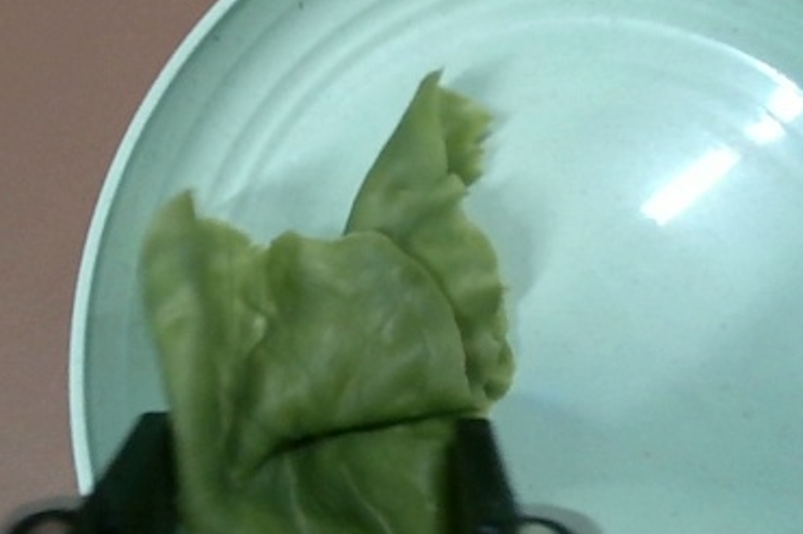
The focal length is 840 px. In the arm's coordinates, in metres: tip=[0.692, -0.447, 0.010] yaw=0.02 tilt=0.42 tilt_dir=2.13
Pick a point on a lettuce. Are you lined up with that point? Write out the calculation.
Lettuce: pixel (323, 362)
Going straight down, the gripper lands at: (313, 483)
Gap right in the image ≈ 0.008 m
Gap up in the image ≈ 0.023 m
Image right, in the arm's axes = (cos(yaw), sin(yaw)) = (cos(0.02), sin(0.02)) = (1.000, 0.020)
Image up, in the arm's axes = (-sin(yaw), cos(yaw)) = (-0.020, 1.000)
Move = gap right × image right + gap up × image up = 0.008 × (1.000, 0.020) + 0.023 × (-0.020, 1.000) = (0.008, 0.023) m
Goal = tip + move = (0.692, -0.447) + (0.008, 0.023) = (0.700, -0.424) m
Length of the move = √(0.008² + 0.023²) = 0.024 m
Lined up (within 0.02 m)? 0.024 ≥ 0.02, so no
